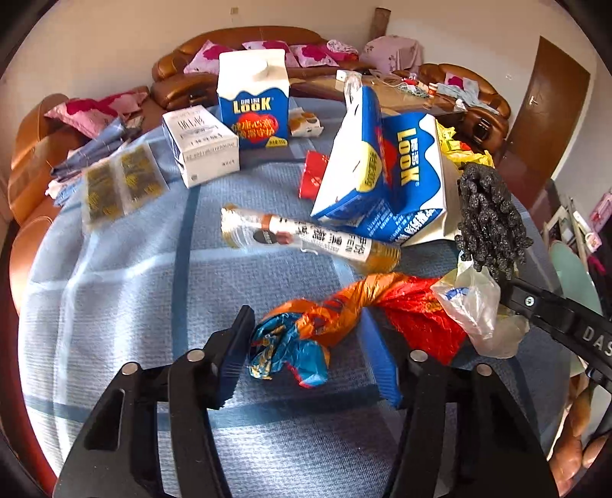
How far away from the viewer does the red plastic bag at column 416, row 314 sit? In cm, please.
12.0 cm.
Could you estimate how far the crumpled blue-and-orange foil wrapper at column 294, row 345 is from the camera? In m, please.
0.098 m.
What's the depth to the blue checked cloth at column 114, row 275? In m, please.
0.130 m.
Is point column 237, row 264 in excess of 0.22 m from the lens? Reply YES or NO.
NO.
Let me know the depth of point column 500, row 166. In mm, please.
1793 mm.
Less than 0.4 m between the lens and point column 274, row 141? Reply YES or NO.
YES.
